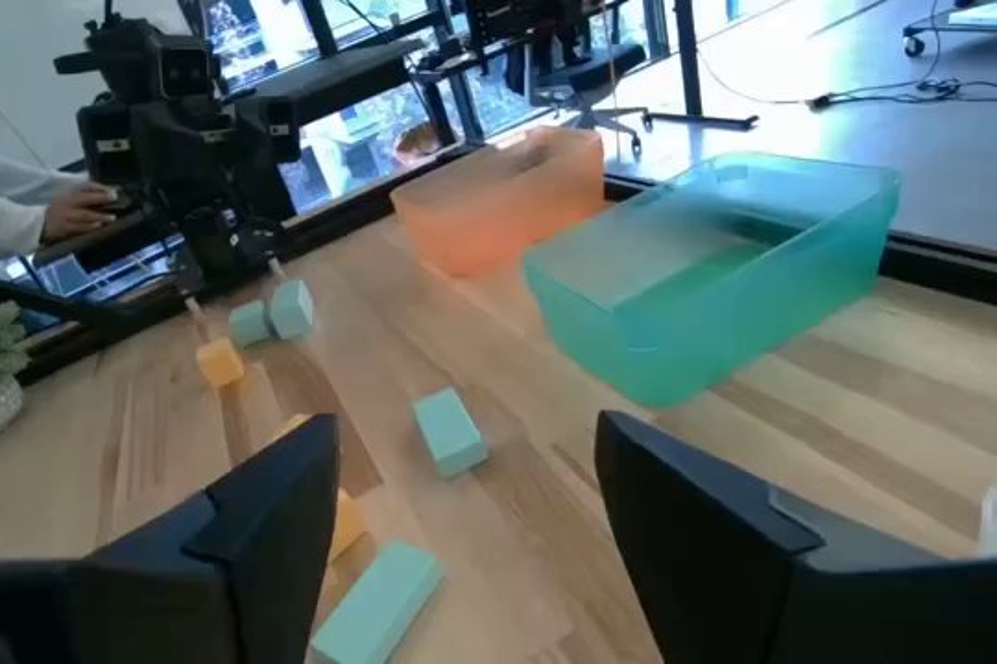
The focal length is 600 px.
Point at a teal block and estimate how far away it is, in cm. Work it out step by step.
Location: (362, 629)
Opposite edges: (352, 588), (406, 628)
Size in pixels = sqrt((406 - 352)^2 + (628 - 588)^2) = 67 px
Physical size: about 3.1 cm
Depth = focal length * physical size / size in pixels = 600 * 3.1 / 67 = 27.8 cm
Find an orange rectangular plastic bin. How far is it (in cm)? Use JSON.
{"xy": [506, 196], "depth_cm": 52.3}
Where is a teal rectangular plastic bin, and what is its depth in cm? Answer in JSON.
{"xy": [748, 286], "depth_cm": 30.5}
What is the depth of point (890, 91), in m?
2.671
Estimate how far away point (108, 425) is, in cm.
53.5
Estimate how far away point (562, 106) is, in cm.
331.7
